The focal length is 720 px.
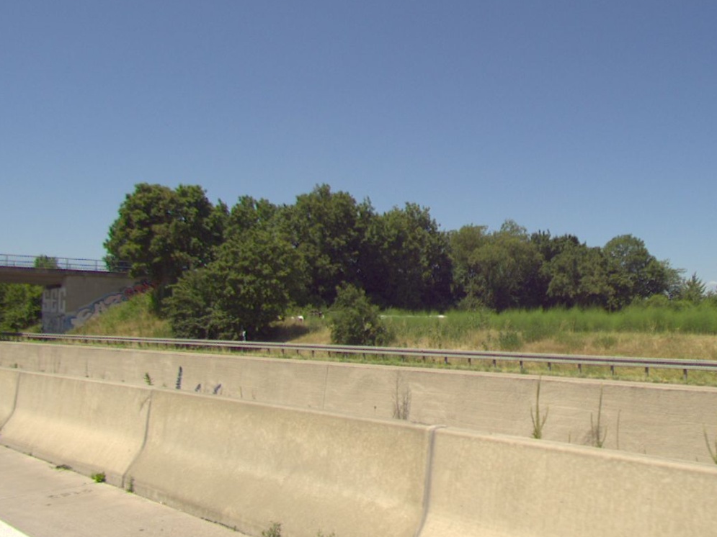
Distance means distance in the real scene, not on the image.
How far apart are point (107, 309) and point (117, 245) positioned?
34.7 ft

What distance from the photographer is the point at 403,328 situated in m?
47.0

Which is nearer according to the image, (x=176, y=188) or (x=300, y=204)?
(x=176, y=188)

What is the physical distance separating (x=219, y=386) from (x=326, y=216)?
211 feet

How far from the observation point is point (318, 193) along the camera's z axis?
255ft

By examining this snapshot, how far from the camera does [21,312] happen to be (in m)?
85.1

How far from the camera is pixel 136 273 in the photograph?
6776 centimetres

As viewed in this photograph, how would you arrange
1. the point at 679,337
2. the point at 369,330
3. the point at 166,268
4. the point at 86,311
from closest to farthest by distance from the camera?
1. the point at 679,337
2. the point at 369,330
3. the point at 166,268
4. the point at 86,311

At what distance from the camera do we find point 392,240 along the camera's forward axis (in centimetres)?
7326

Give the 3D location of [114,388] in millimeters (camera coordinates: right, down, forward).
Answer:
(-3950, 1941, 12555)

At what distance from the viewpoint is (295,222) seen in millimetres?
74005

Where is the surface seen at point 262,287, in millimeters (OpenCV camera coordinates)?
(-6598, 1371, 52630)

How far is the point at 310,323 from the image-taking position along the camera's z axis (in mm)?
58992

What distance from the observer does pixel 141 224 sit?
69.9 m

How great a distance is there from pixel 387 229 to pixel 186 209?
62.0ft

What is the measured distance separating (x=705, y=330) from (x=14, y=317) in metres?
74.9

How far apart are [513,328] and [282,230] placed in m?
36.4

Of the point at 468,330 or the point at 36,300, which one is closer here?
the point at 468,330

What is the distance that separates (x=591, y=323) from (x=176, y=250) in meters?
43.1

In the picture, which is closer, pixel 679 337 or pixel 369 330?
pixel 679 337

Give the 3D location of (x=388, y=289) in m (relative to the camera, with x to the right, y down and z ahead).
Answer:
(3.28, 2.10, 75.85)

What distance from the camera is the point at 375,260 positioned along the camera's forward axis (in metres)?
74.9

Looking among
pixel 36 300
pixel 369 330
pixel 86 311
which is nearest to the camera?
pixel 369 330
